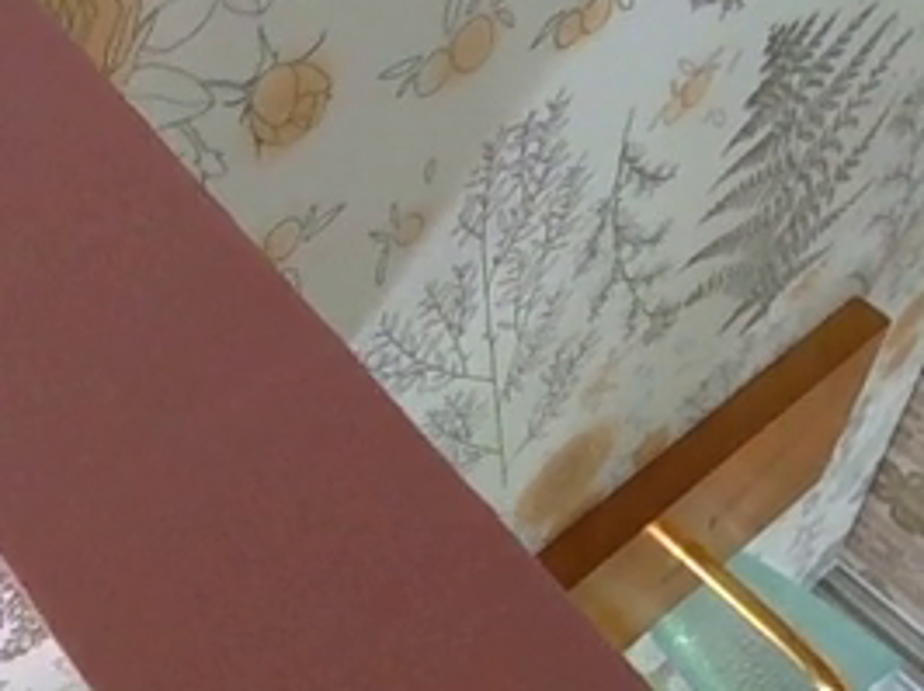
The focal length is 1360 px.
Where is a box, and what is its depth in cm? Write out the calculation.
Location: (102, 345)
Opposite edges: (12, 569), (353, 354)
Size in the image = √((353 - 12)² + (569 - 354)²) = 403 px
Real size ≈ 2.9 cm
Distance from the camera = focal length · real size / size in the image = 1360 · 2.9 / 403 = 9.8 cm
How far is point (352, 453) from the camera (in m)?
0.099
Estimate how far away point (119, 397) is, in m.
0.103
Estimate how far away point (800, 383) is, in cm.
51.7
